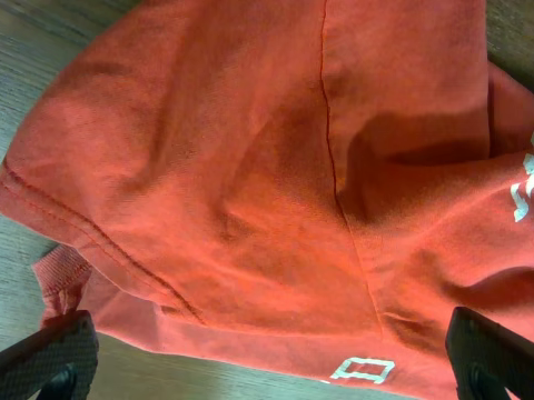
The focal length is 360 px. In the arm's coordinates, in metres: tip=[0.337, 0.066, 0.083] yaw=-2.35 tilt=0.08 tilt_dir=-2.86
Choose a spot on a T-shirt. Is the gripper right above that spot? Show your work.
T-shirt: pixel (302, 182)
Going straight down, the gripper lands at: (262, 203)
Gap right in the picture ≈ 0.017 m
Gap up in the picture ≈ 0.008 m
Picture right, in the arm's axes = (cos(yaw), sin(yaw)) = (cos(-2.35), sin(-2.35)) = (-0.703, -0.711)
Picture up, in the arm's axes = (-sin(yaw), cos(yaw)) = (0.711, -0.703)
Move = gap right × picture right + gap up × picture up = 0.017 × (-0.703, -0.711) + 0.008 × (0.711, -0.703) = (-0.006, -0.018) m
New position = tip + move = (0.337, 0.066) + (-0.006, -0.018) = (0.331, 0.048) m
Distance to move = √((-0.006)² + (-0.018)²) = 0.019 m
Lined up (within 0.02 m)? 0.019 < 0.02, so yes
